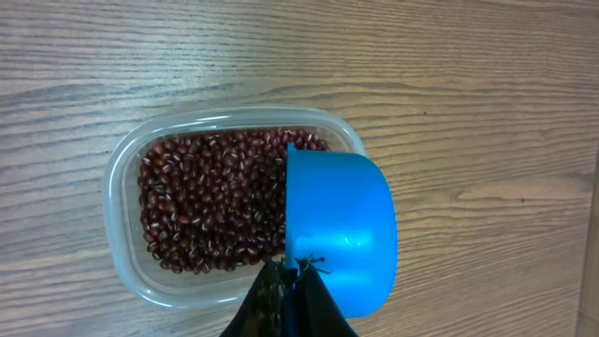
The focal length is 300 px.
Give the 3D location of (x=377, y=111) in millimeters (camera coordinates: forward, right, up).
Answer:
(289, 77, 53)

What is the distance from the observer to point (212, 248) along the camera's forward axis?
0.648 ft

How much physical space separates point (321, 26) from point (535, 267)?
1.388 feet

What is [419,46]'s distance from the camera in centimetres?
29.6

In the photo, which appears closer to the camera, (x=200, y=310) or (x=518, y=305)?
(x=200, y=310)

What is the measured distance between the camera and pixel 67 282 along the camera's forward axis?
0.219 meters

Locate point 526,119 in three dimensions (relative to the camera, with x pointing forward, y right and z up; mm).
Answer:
(362, 276, 58)

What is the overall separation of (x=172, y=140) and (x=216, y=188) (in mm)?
41

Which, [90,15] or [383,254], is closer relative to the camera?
[383,254]

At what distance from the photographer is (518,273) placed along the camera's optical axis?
39.6 cm

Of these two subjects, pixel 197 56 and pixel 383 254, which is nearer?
pixel 383 254

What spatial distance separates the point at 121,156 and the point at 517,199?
0.428 metres

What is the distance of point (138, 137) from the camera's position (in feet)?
0.521

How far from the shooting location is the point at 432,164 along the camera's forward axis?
1.053 ft

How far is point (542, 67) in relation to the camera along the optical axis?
0.360 metres

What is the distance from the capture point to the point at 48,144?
0.204 m

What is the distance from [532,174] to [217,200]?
392mm

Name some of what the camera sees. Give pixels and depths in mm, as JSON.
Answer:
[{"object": "blue scoop", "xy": [342, 229], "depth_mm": 112}]
